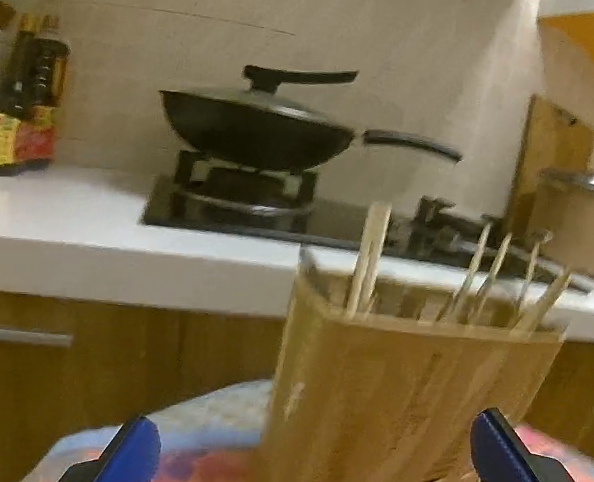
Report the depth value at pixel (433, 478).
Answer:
Around 10 in
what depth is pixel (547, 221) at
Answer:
Around 37 in
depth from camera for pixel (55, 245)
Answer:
Around 13 in
